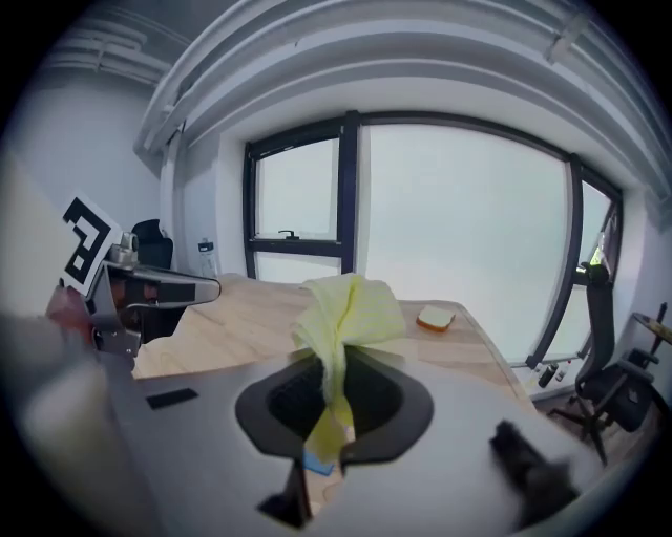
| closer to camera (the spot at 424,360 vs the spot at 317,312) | The spot at 317,312. |
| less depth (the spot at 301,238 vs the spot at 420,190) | The spot at 420,190. |
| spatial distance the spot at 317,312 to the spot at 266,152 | 149.9cm. |
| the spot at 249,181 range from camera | 115.4cm. |
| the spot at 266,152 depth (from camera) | 106.3cm. |
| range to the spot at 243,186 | 114.4cm. |
